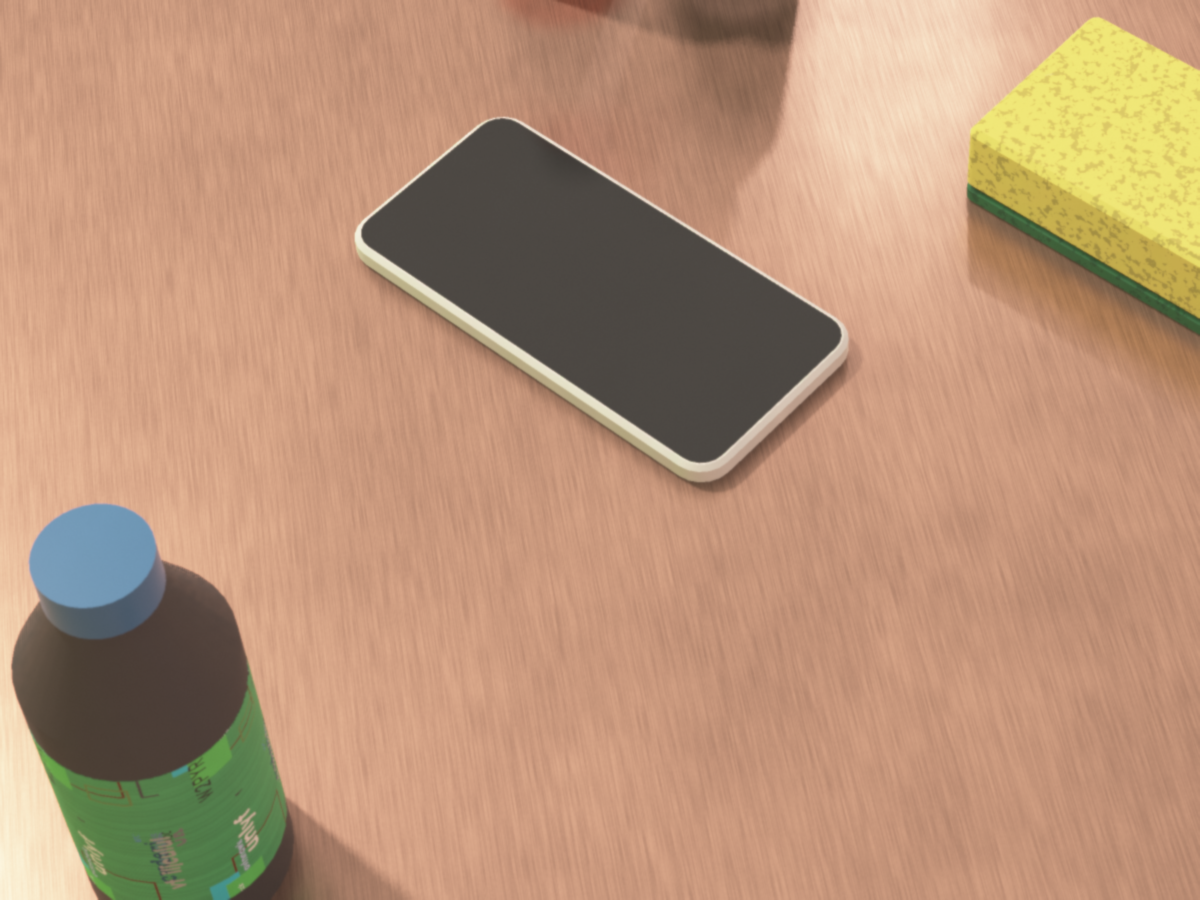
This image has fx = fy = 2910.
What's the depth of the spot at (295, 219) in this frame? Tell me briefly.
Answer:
Approximately 0.929 m.
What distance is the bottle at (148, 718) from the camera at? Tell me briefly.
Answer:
0.696 m, roughly.
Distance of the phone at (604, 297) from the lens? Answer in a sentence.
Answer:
It's about 0.892 m away.
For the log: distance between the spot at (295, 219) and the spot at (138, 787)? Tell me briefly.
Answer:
About 0.269 m apart.
